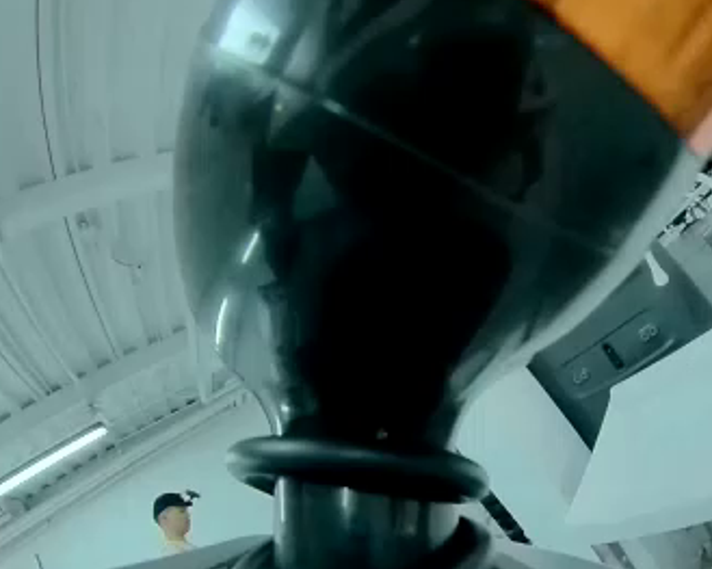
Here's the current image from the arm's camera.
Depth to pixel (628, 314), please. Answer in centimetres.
About 74.6 cm.
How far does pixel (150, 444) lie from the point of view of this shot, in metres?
About 2.927 m.
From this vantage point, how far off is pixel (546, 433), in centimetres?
About 80.3 cm.
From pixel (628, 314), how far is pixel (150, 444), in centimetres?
About 400.6 cm.
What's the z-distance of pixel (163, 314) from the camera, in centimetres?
About 239.8 cm.
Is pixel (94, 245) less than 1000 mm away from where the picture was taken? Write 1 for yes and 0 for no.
0
